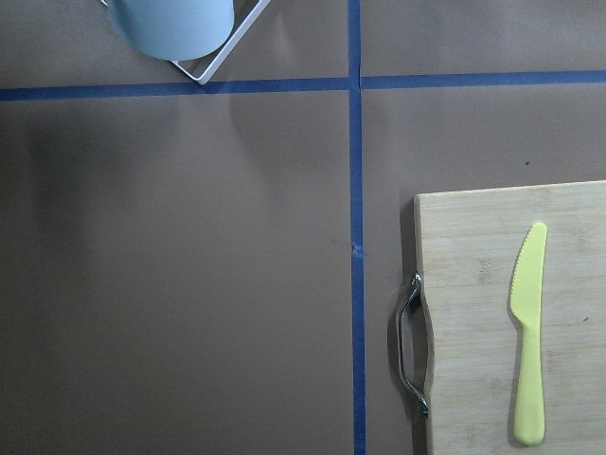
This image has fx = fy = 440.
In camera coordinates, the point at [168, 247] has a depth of 34.6 centimetres.
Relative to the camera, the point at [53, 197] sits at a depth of 34.5 centimetres.
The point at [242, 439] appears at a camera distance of 35.1 centimetres.
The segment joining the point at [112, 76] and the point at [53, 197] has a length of 10.5 centimetres.
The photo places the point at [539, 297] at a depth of 32.7 centimetres.
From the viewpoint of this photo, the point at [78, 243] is 34.6 centimetres away.
